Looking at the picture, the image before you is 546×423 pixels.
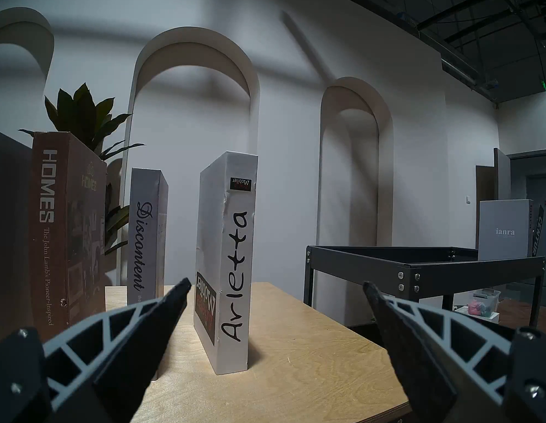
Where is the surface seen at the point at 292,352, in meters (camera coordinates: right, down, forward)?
(0.028, 0.204, 0.371)

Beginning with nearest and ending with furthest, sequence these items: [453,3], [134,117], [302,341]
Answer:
[302,341] < [134,117] < [453,3]

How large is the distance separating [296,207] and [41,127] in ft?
5.372

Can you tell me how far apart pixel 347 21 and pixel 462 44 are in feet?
8.813

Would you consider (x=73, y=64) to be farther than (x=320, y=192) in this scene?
No

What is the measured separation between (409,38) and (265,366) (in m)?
3.280

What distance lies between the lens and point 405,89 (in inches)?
95.07

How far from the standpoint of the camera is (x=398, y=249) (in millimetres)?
873

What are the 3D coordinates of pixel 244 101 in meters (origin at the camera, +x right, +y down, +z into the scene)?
(-0.216, -0.812, 1.957)

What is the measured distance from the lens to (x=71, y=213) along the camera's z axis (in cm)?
27.0

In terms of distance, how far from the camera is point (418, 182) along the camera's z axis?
7.917ft

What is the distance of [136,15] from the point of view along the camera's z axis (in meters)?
1.481

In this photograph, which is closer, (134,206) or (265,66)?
(134,206)

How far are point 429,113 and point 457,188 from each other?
3.614 ft

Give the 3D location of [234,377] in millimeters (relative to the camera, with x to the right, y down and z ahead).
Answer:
(-47, 199, 301)

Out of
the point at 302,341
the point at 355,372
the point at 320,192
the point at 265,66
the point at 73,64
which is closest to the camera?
the point at 355,372

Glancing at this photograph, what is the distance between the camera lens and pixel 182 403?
245 millimetres

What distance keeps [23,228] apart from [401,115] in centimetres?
272.4

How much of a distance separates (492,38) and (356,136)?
12.673ft

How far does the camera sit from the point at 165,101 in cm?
173.3

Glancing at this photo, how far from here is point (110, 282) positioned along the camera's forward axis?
4.600 ft

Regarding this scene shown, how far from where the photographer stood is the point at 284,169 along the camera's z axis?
1.860 m
